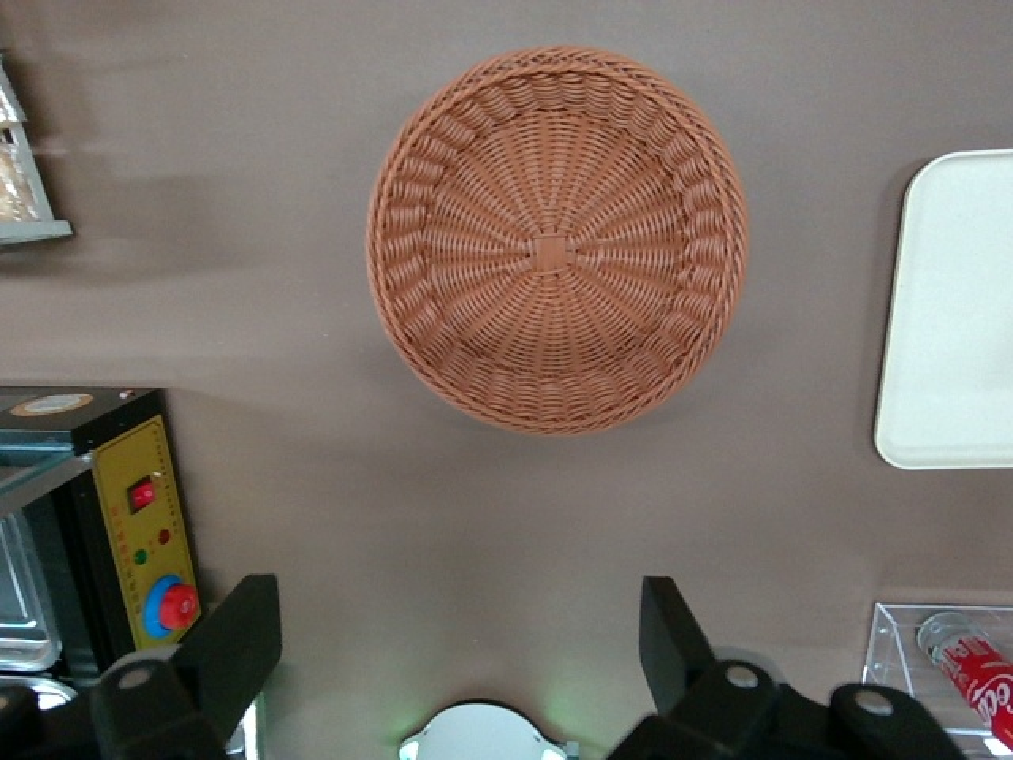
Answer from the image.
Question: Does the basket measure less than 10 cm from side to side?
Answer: Nope.

